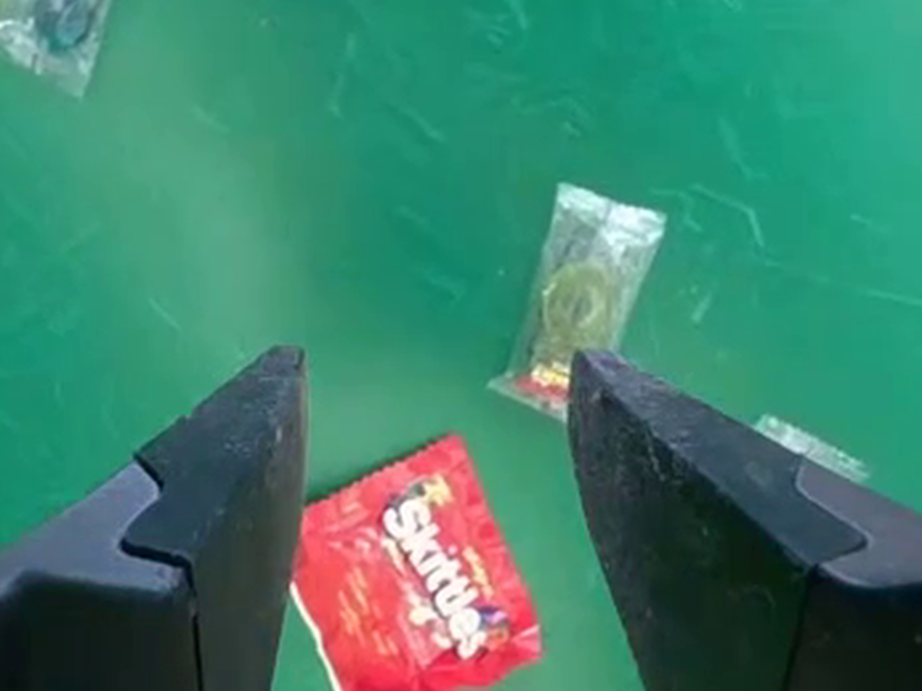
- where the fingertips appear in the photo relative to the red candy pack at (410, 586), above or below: above
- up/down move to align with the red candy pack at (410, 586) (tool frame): down: 15.1 centimeters
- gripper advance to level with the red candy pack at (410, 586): 13.5 centimeters
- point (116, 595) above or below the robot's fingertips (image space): below
